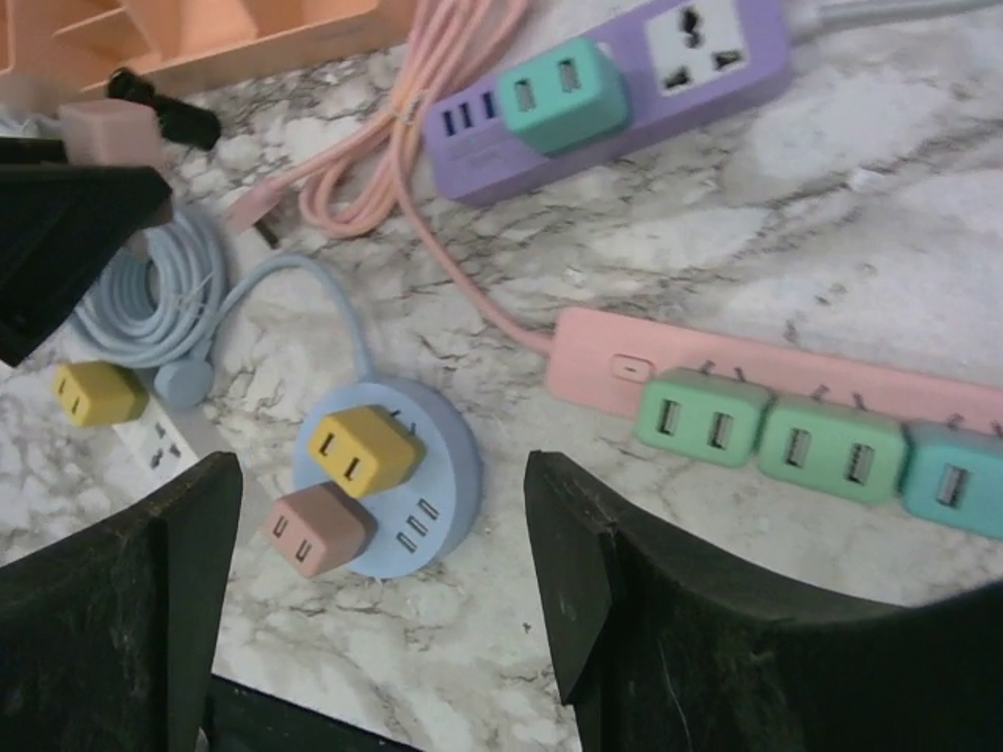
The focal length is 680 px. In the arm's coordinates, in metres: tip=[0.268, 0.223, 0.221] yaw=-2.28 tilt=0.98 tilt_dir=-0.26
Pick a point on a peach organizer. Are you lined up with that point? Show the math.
Peach organizer: at (35, 50)
Going straight down, the gripper lands at: (615, 411)
Error right in the picture ~ -0.349 m
Error up in the picture ~ 0.219 m
Picture right, in the arm's axes = (cos(yaw), sin(yaw)) = (cos(-2.28), sin(-2.28)) = (-0.651, -0.759)
Picture up, in the arm's axes = (-sin(yaw), cos(yaw)) = (0.759, -0.651)
Move = error right * picture right + error up * picture up = -0.349 * (-0.651, -0.759) + 0.219 * (0.759, -0.651) = (0.393, 0.122) m
Goal = tip + move = (0.268, 0.223) + (0.393, 0.122) = (0.661, 0.345) m
Length of the move = sqrt(0.393**2 + 0.122**2) = 0.412 m
Lined up (within 0.02 m)? 0.412 >= 0.02, so no
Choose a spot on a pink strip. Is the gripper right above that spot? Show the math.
Pink strip: at (616, 348)
Going straight down, the gripper lands at: (615, 411)
Error right in the picture ~ 0.001 m
Error up in the picture ~ 0.027 m
Picture right, in the arm's axes = (cos(yaw), sin(yaw)) = (cos(-2.28), sin(-2.28)) = (-0.651, -0.759)
Picture up, in the arm's axes = (-sin(yaw), cos(yaw)) = (0.759, -0.651)
Move = error right * picture right + error up * picture up = 0.001 * (-0.651, -0.759) + 0.027 * (0.759, -0.651) = (0.020, -0.018) m
Goal = tip + move = (0.268, 0.223) + (0.020, -0.018) = (0.288, 0.205) m
Length of the move = sqrt(0.020**2 + (-0.018)**2) = 0.027 m
Lined up (within 0.02 m)? 0.027 >= 0.02, so no
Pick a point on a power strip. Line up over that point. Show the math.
Power strip: at (699, 54)
Going straight down, the gripper lands at: (615, 411)
Error right in the picture ~ 0.036 m
Error up in the picture ~ 0.144 m
Picture right, in the arm's axes = (cos(yaw), sin(yaw)) = (cos(-2.28), sin(-2.28)) = (-0.651, -0.759)
Picture up, in the arm's axes = (-sin(yaw), cos(yaw)) = (0.759, -0.651)
Move = error right * picture right + error up * picture up = 0.036 * (-0.651, -0.759) + 0.144 * (0.759, -0.651) = (0.086, -0.121) m
Goal = tip + move = (0.268, 0.223) + (0.086, -0.121) = (0.354, 0.102) m
Length of the move = sqrt(0.086**2 + (-0.121)**2) = 0.148 m
Lined up already (within 0.02 m)? 0.148 >= 0.02, so no
